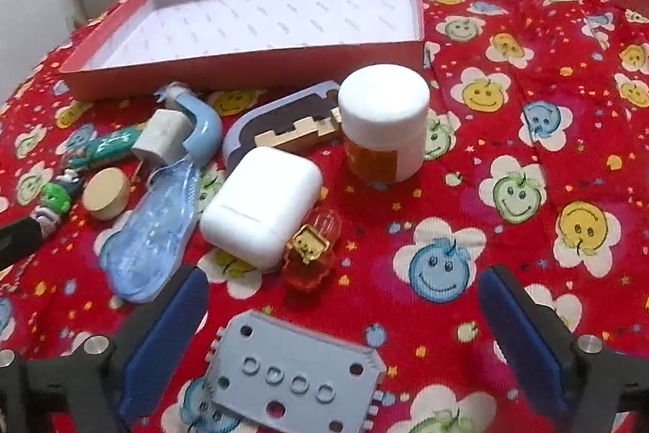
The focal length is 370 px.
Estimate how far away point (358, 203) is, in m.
0.172
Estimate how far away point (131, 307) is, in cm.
14.4
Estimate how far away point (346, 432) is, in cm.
10.4
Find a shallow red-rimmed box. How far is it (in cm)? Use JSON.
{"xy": [355, 2], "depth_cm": 29.4}
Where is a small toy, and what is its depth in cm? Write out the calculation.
Pixel: (308, 259)
Edge pixels: (293, 235), (335, 265)
Size in pixels = sqrt((335 - 293)**2 + (265 - 235)**2) = 52 px
Real size ~ 2.1 cm
Depth = focal length * real size / size in pixels = 370 * 2.1 / 52 = 14.9 cm
